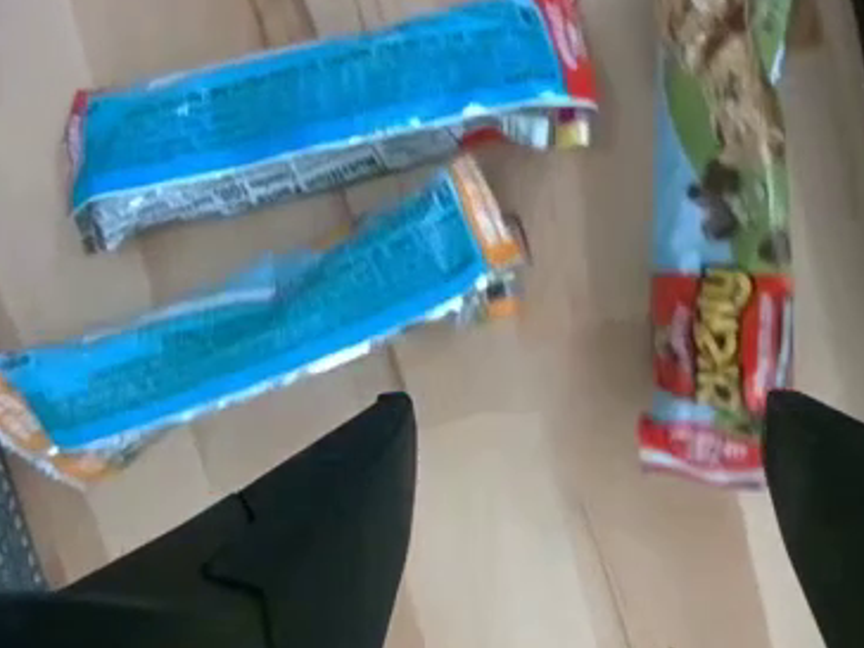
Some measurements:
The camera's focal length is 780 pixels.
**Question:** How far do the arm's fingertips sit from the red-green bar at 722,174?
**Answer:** 3.0 inches

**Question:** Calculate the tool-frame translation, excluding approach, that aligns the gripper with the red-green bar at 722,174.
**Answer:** right: 1.2 inches, up: 0.9 inches

